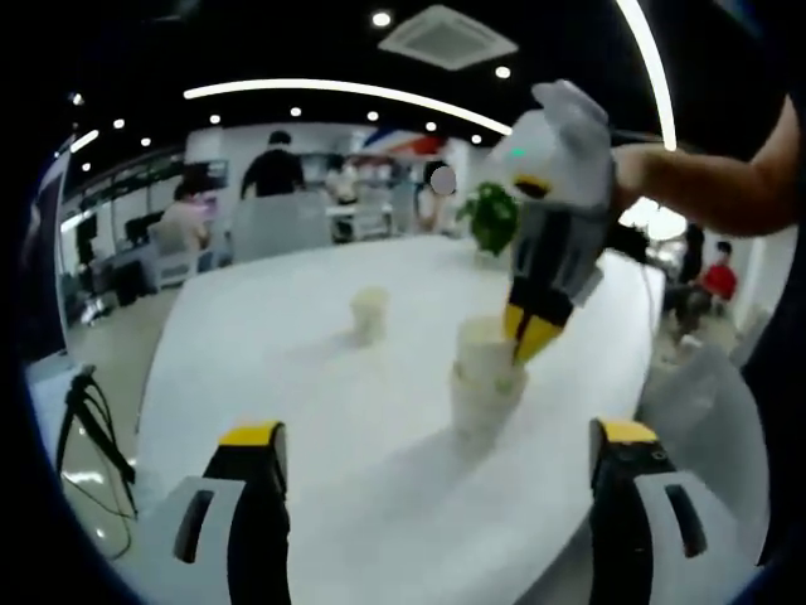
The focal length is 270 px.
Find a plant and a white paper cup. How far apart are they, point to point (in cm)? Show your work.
Plant: at (491, 208), depth ~ 79.6 cm
White paper cup: at (370, 303), depth ~ 43.1 cm
Offset in the image plane ~ 42.6 cm
Depth offset = 79.6 - 43.1 = 36.5 cm
Total distance = sqrt(offset in the image plane**2 + depth offset**2) = sqrt(42.6**2 + 36.5**2) = 56.1 cm
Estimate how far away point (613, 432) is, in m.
0.079
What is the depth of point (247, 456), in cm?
6.7
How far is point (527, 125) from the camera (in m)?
0.123
